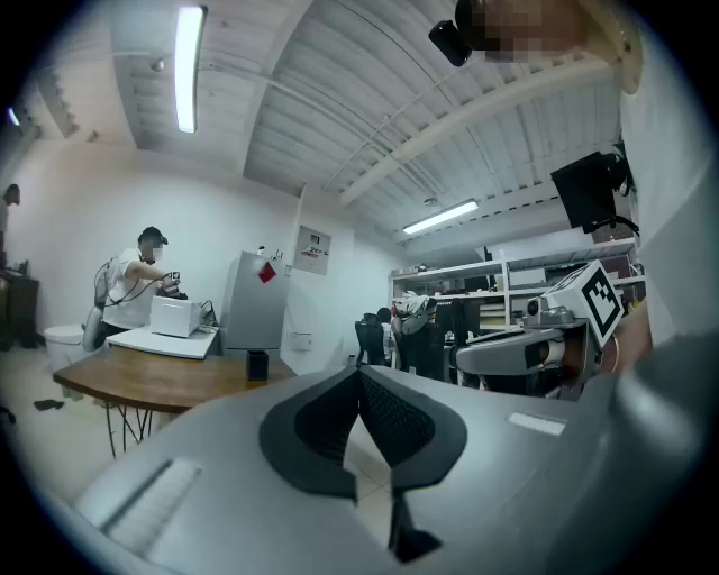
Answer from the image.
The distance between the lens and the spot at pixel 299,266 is 204 centimeters.
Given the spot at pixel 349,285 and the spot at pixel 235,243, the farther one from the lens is the spot at pixel 349,285.
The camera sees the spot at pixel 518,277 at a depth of 239 centimeters.
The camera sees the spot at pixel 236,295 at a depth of 123 centimeters.
